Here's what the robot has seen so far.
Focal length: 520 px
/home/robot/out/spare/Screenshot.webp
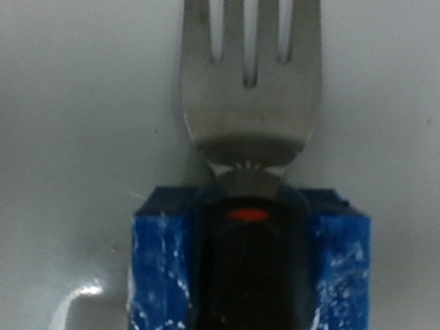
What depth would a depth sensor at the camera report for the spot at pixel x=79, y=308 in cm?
14.9 cm

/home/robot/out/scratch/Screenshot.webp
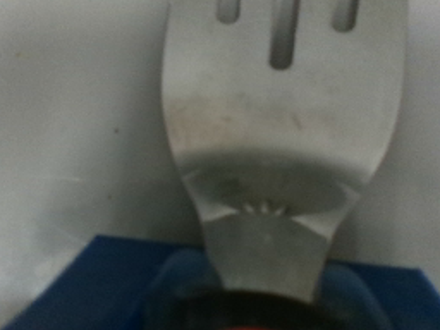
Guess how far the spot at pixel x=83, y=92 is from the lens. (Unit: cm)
9.8 cm

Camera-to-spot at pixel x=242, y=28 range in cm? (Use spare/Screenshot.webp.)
16.3 cm

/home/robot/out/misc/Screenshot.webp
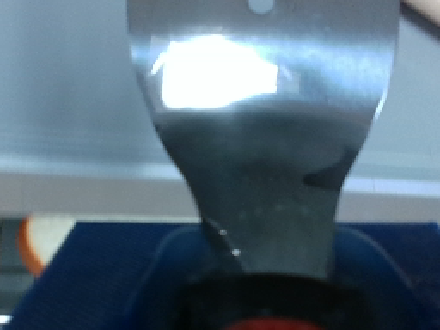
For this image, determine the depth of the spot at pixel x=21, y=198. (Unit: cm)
15.6 cm

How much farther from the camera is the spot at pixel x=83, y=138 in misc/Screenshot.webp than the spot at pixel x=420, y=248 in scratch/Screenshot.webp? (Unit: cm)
6.6 cm

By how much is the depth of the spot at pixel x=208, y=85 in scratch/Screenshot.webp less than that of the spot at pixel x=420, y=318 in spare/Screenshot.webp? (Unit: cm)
5.2 cm

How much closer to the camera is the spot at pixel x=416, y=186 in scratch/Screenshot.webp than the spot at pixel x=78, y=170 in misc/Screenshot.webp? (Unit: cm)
6.3 cm

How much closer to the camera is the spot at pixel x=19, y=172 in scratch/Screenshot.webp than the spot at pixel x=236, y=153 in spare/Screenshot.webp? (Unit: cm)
5.4 cm

